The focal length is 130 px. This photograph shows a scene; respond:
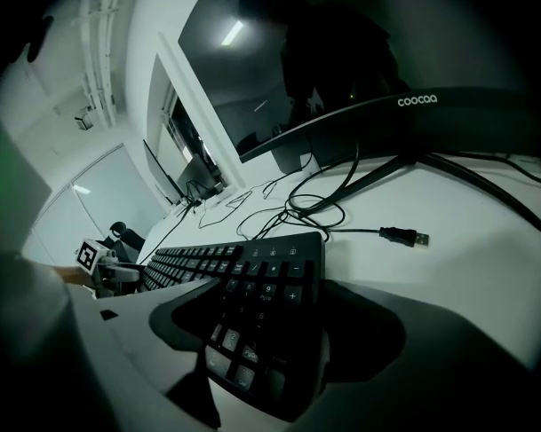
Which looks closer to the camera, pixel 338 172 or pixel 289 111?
pixel 289 111

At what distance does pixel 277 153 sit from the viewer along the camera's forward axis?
13.38 inches

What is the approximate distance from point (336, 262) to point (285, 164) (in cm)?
29.7

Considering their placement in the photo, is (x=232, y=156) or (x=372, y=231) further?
(x=232, y=156)

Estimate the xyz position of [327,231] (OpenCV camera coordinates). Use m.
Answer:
(0.068, 0.019, 0.154)

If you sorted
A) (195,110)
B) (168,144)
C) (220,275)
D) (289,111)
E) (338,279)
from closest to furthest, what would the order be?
(338,279), (220,275), (289,111), (195,110), (168,144)

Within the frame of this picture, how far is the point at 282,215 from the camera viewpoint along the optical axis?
23.2 cm

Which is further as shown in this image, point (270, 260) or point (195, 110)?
point (195, 110)

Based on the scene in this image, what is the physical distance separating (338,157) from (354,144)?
4.3cm

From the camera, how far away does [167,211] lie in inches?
88.50

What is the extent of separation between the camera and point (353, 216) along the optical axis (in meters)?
0.152

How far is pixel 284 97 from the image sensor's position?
0.153m

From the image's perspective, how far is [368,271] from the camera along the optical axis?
9.3 cm

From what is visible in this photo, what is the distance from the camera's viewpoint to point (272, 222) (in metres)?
0.232

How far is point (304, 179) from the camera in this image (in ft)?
1.062

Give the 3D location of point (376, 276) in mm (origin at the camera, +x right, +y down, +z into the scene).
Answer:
(85, 49, 87)

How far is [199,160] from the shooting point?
612mm

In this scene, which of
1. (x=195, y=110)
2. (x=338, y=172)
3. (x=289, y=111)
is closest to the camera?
(x=289, y=111)

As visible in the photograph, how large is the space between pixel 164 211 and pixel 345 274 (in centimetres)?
301.1

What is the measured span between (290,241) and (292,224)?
0.079 m

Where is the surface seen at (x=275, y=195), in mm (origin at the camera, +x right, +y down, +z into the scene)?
(13, -50, 325)

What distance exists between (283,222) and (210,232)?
21.7 cm

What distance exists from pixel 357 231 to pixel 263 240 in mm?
102
